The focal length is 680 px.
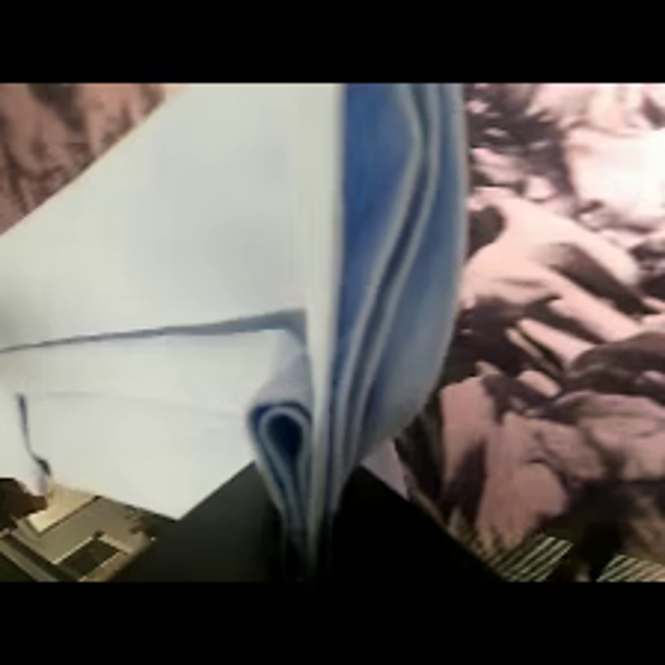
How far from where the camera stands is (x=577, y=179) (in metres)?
0.152

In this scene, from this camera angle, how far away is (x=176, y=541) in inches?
3.97

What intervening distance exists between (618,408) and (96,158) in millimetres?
235

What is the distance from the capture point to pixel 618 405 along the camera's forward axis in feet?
0.586

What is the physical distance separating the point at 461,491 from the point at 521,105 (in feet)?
0.457

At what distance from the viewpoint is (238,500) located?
4.57 inches

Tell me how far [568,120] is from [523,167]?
16mm

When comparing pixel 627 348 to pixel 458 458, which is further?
pixel 458 458

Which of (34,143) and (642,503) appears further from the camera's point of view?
(34,143)

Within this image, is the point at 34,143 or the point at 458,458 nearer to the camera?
the point at 458,458

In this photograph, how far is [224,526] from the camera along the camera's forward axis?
10.8 centimetres

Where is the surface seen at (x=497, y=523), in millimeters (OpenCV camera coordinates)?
(73, 55, 240)

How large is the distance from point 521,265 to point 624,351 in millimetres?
33

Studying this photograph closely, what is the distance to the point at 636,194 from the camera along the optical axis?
0.145 metres

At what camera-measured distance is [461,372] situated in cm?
21.3

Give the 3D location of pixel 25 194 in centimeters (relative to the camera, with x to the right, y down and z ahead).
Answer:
(-14.5, -9.6, 37.4)

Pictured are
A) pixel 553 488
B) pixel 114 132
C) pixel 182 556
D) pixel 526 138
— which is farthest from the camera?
pixel 114 132

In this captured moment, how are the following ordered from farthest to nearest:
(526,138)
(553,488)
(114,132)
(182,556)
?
(114,132) → (553,488) → (526,138) → (182,556)

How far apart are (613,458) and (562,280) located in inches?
2.19

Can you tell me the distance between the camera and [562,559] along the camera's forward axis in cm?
22.6

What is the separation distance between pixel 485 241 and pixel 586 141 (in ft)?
0.127

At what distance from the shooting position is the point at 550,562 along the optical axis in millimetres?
230

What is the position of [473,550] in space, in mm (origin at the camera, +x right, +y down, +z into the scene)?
(26, 26, 96)
